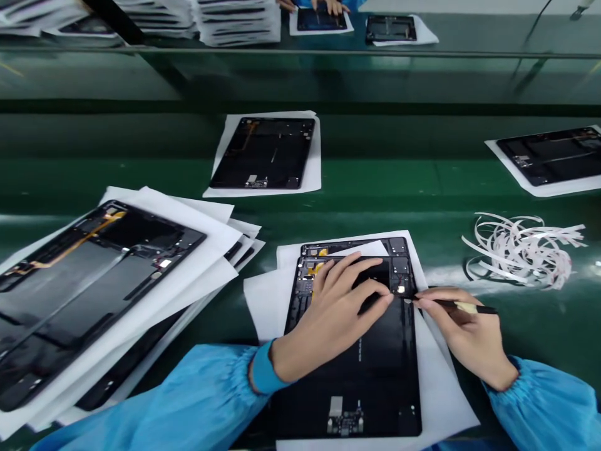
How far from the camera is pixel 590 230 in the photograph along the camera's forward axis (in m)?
0.162

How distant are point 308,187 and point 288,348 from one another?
291 mm

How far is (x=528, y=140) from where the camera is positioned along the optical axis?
258mm

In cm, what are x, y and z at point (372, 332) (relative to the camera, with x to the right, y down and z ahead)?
(8.5, 17.6, 22.8)

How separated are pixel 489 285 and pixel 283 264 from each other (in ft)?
0.971

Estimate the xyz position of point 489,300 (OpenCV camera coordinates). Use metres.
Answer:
(0.243, 0.137, 0.192)

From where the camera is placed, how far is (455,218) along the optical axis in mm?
248

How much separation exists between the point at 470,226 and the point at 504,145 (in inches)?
10.42

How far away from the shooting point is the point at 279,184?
15.26 inches

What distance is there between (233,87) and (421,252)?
3.635 ft

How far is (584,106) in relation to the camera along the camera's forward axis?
0.404 meters

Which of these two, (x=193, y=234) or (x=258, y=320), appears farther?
(x=193, y=234)

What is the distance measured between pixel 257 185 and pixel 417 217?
0.950 ft

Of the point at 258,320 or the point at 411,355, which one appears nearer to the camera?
the point at 411,355

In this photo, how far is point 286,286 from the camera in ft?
0.946

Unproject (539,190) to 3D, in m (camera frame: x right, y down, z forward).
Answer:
(0.399, -0.083, 0.213)

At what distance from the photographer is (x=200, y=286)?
0.297 metres

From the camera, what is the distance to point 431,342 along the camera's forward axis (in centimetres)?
19.5

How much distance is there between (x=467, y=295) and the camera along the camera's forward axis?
161mm

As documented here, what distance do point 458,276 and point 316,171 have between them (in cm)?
33.3

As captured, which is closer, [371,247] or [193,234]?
[371,247]
